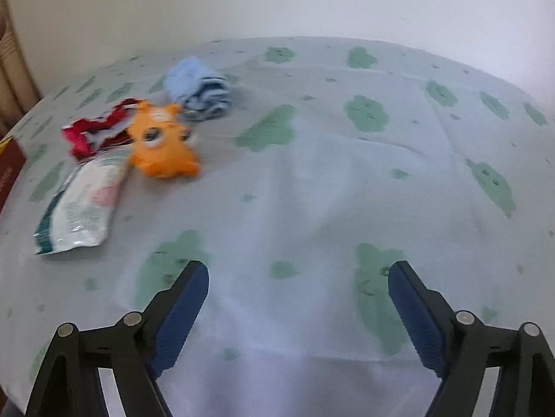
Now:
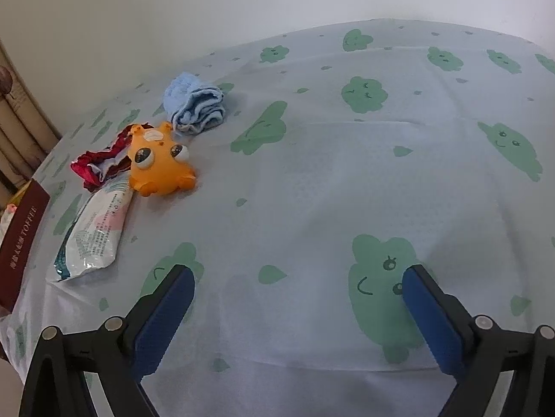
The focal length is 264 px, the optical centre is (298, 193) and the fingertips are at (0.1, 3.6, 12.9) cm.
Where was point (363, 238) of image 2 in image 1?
[364, 247]
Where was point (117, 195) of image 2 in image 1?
[113, 170]
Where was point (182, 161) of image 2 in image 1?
[189, 147]
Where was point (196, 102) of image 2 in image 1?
[204, 89]
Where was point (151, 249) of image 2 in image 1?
[149, 231]
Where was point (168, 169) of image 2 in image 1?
[175, 153]
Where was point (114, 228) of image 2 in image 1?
[108, 204]
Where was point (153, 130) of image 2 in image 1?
[159, 110]
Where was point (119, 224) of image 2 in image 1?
[112, 201]
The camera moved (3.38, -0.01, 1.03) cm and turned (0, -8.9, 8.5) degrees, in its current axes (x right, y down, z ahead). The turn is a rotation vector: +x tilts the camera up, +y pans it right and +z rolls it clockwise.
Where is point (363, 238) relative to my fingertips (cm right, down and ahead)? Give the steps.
Same point in image 1: (364, 247)
Lens distortion: small
With the camera's turn undone = (364, 247) rotated by (0, 8.9, -8.5) degrees = (417, 236)
Parallax in x = 417 − 363 = 54 px
Pixels from centre = 417 − 298 = 119 px
Depth = (focal length × move right − pixels from centre × move ahead) / parallax = (264 × 3.38 − 119 × 1.03) / 54 = (892.32 − 122.57) / 54 = 769.75 / 54 = 14.3 cm
Right of the camera = (x − centre x) × depth / focal length = (363 − 298) × 14.3 / 264 = 3.5 cm
Down from the camera = (y − centre y) × depth / focal length = (238 − 193) × 14.3 / 264 = 2.4 cm
From the fingertips = (right, down, depth) − fingertips = (3.5, 2.4, 14.3) − (0.1, 3.6, 12.9) = (3.4, -1.2, 1.4) cm
Would closing now pinch that exact spot? no
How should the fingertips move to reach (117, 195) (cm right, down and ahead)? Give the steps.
Same point in image 1: (113, 170)
Lens distortion: large, but it mostly cancels out here
With the camera's turn undone = (113, 170) rotated by (0, 8.9, -8.5) degrees = (167, 194)
Parallax in x = 167 − 117 = 50 px
Pixels from centre = 167 − 298 = -131 px
Depth = (focal length × move right − pixels from centre × move ahead) / parallax = (264 × 3.38 − (-131) × 1.03) / 50 = (892.32 − (-134.93)) / 50 = 1027.25 / 50 = 20.5 cm
Right of the camera ≈ -16.9 cm
Down from the camera ≈ 0.2 cm
From the fingertips = (right, down, depth) − fingertips = (-16.9, 0.2, 20.5) − (0.1, 3.6, 12.9) = (-17.0, -3.4, 7.6) cm
Would closing now pinch that exact spot? no
